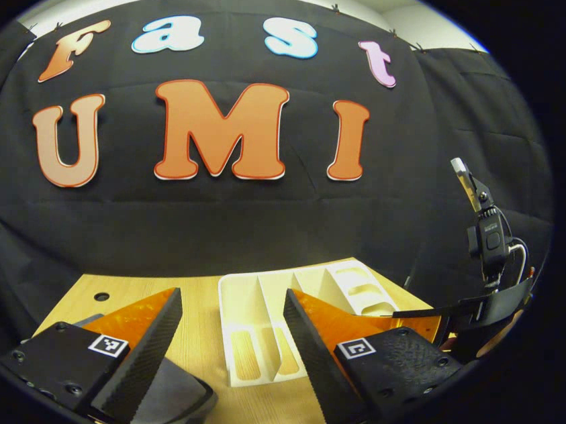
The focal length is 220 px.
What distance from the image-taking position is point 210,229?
60.5 centimetres

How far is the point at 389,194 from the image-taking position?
0.79m

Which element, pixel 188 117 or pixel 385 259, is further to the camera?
pixel 385 259

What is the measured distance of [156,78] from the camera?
37.3 centimetres

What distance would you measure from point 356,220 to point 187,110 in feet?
2.23

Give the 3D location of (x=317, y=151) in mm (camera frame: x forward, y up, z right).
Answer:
(607, 197, 107)

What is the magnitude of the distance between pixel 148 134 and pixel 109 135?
11.5cm

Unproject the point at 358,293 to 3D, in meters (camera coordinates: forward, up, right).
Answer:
(0.428, -0.200, 0.178)

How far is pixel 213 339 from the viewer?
16.31 inches

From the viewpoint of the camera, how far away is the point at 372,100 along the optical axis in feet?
1.97

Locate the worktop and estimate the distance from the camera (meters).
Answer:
(205, 352), 0.367 meters

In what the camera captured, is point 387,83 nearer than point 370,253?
Yes

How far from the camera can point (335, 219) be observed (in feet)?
2.40

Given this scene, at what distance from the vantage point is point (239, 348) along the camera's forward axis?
15.52 inches

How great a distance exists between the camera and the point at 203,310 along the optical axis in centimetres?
51.2

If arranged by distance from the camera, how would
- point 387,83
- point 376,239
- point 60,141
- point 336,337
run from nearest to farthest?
1. point 336,337
2. point 60,141
3. point 387,83
4. point 376,239

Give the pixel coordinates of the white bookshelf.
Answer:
(266,312)

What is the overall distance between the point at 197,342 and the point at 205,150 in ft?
1.79

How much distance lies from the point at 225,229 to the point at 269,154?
0.914 feet

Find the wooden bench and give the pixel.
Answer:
[205,298]
